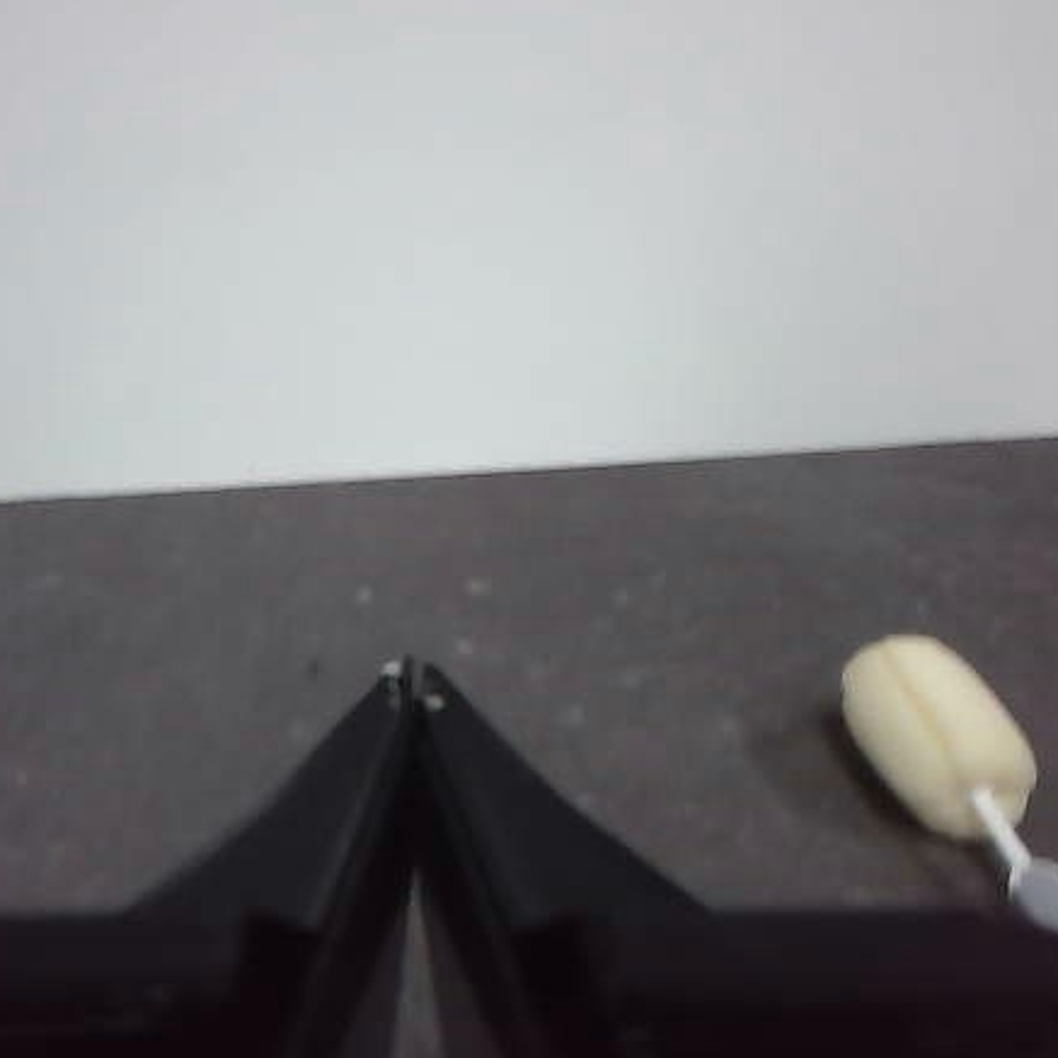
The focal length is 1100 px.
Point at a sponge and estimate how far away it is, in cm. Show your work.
Position in the image: (935, 732)
Endpoints: (884, 776), (994, 693)
Size in the image = sqrt((994 - 884)^2 + (776 - 693)^2) = 138 px
Actual size: about 5.0 cm
Distance from the camera = focal length * actual size / size in the image = 1100 * 5.0 / 138 = 39.9 cm
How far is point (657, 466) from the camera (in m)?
0.794
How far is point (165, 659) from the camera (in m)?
0.551
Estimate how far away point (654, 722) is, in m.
0.486
